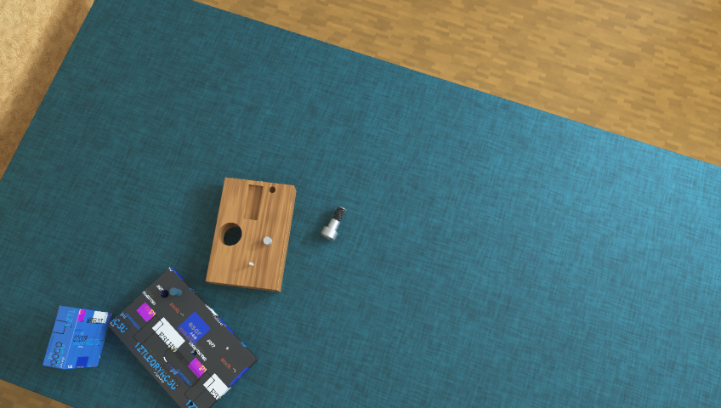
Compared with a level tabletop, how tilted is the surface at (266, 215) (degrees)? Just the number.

0

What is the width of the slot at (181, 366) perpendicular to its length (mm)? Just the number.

23

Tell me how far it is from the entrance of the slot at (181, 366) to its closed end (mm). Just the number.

4

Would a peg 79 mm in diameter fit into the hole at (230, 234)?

no

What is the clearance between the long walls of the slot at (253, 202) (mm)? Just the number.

23

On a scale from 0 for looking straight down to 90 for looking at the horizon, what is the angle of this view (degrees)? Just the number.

14

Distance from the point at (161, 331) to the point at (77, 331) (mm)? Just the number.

113

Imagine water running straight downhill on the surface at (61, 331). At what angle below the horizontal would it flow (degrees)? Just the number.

0

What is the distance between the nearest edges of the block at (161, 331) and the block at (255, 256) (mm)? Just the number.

25

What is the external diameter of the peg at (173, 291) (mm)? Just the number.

11

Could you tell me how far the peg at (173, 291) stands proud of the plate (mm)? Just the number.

23

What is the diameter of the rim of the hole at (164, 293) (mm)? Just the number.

13

